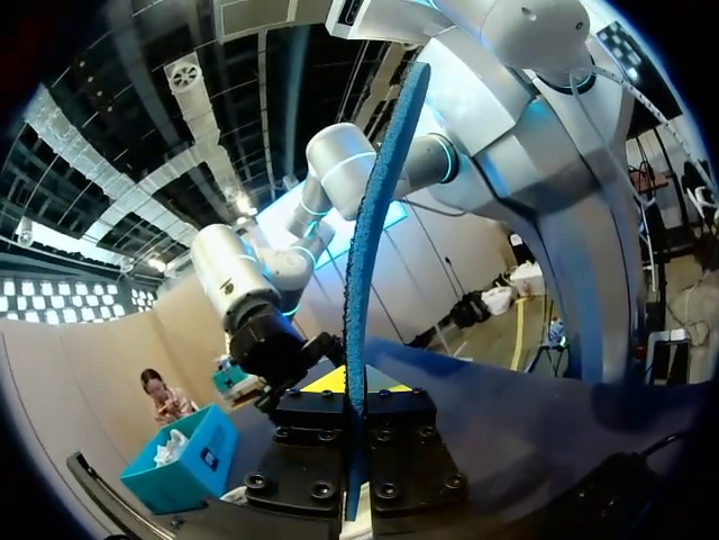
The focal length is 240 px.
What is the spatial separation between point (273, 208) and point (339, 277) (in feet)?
2.84

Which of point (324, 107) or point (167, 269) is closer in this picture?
point (324, 107)

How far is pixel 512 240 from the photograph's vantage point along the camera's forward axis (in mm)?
2092

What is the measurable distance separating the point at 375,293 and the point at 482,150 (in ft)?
6.65

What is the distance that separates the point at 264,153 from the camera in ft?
16.72

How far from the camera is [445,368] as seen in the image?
48.8cm

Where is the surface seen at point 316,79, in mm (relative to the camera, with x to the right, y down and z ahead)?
(-822, -3904, 3481)

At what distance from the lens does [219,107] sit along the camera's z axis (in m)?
3.16

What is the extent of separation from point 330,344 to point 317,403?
0.20 meters

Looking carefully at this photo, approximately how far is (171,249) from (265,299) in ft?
23.61

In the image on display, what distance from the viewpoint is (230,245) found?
1.061ft

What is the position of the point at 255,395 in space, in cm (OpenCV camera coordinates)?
(-84.0, 98.6, 165.1)

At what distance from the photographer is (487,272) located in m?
2.52

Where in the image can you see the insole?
[371, 236]

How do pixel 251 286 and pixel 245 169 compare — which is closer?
pixel 251 286

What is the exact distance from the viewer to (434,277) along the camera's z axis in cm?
243.6

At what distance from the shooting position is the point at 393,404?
7.5 centimetres

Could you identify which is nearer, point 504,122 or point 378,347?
point 504,122
